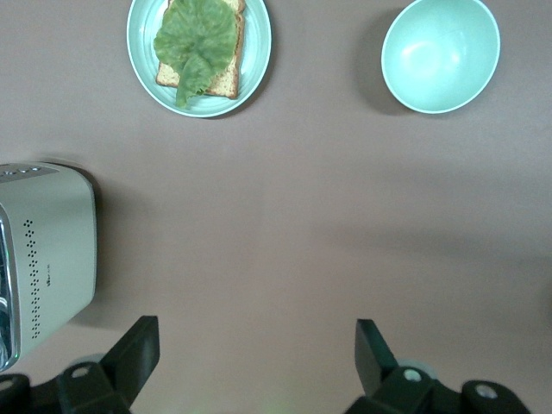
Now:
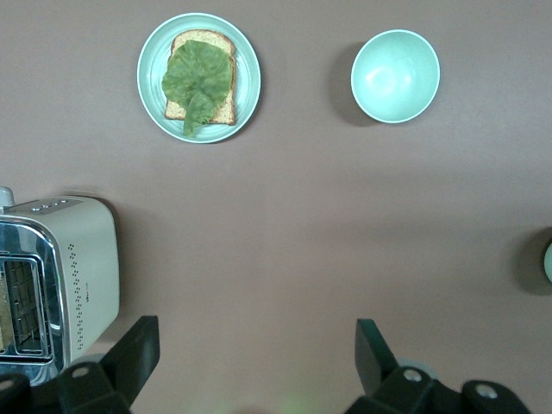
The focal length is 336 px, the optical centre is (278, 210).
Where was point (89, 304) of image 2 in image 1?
[50, 289]
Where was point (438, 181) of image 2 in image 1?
[476, 191]
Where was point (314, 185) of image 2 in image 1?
[324, 180]
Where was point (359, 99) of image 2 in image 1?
[389, 80]
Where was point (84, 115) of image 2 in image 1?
[68, 72]
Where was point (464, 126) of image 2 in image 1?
[520, 126]
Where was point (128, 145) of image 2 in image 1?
[114, 112]
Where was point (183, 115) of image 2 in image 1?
[176, 81]
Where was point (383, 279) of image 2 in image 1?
[393, 299]
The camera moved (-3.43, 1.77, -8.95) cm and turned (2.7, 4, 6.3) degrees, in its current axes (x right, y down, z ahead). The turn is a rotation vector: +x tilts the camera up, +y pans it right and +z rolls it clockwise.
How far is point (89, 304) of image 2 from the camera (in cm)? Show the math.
Same point in image 1: (50, 289)
Lens distortion: small
Corrected for the turn = (50, 289) rotated by (-2.7, -4, -6.3) degrees = (22, 338)
Shift in x = 22 - 89 = -67 px
Pixels from centre = 22 - 278 = -256 px
Depth = (focal length × move right - pixels from centre × move ahead) / shift = (336 × (-3.43) - (-256) × (-8.95)) / (-67) = (-1152.48 - 2291.2) / (-67) = -3443.68 / (-67) = 51.4 cm
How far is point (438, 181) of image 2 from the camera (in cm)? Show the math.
Same point in image 1: (476, 191)
Lens distortion: small
Corrected for the turn = (476, 191) rotated by (-2.7, -4, -6.3) degrees = (443, 188)
Shift in y = 188 - 181 = 7 px, too small to triangulate
Depth ≈ 59.2 cm
